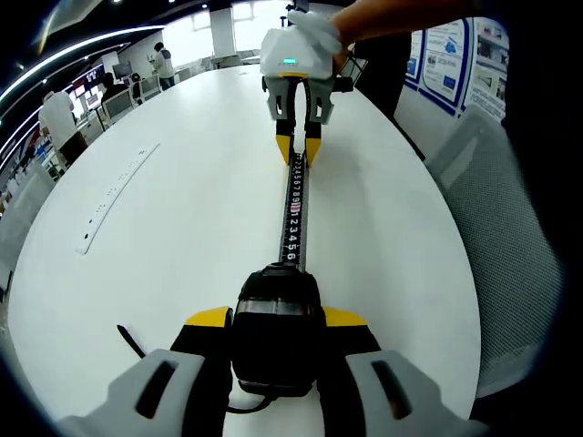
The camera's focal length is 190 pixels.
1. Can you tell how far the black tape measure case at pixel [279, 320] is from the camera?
The depth is 7.8 cm.
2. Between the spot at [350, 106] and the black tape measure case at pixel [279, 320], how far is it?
About 60.1 cm, straight-line.
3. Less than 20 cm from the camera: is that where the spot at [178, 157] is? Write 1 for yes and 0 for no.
0
